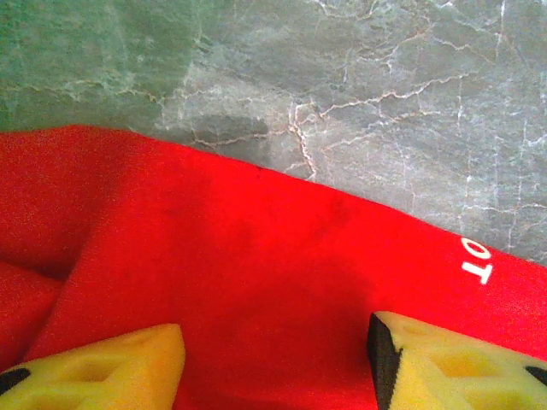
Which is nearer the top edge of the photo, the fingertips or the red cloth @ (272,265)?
The red cloth @ (272,265) is nearer the top of the photo than the fingertips.
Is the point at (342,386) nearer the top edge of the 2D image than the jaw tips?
No.
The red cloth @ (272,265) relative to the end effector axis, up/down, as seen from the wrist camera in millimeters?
Moving 17 mm up aligns it.
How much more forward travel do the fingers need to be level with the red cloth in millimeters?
Approx. 6 mm.
